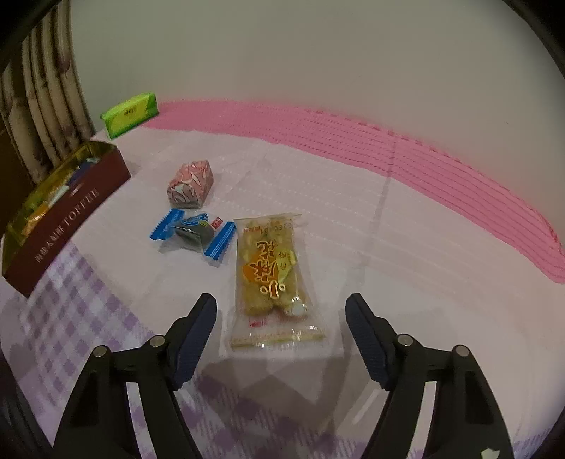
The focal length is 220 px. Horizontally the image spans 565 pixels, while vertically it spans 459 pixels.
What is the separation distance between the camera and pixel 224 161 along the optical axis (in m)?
0.240

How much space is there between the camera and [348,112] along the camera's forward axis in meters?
0.317

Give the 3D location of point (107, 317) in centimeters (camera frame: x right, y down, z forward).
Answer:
(-13.8, 6.1, 12.3)

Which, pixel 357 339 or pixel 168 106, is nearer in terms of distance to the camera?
pixel 357 339

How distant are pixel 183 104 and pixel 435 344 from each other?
1.992 ft

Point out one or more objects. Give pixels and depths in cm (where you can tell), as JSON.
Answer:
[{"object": "pink-wrapped block", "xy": [190, 184], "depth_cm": 18.2}, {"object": "blue-wrapped candy", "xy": [194, 233], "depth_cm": 15.5}, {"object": "clear yellow snack packet", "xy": [270, 275]}]

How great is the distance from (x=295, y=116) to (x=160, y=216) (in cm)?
26.5

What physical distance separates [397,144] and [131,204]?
36.8cm

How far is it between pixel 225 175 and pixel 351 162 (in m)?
0.148

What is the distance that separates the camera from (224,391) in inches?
4.06

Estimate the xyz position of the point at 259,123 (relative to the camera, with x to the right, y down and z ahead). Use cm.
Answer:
(-3.6, -18.3, 30.7)

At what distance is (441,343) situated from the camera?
114 mm

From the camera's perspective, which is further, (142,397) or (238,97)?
(238,97)

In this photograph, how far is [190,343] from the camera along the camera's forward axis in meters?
0.076

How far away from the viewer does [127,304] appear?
132 mm

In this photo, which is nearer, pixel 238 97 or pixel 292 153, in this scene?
pixel 292 153

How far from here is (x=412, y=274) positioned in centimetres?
15.0

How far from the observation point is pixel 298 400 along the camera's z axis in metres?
0.101
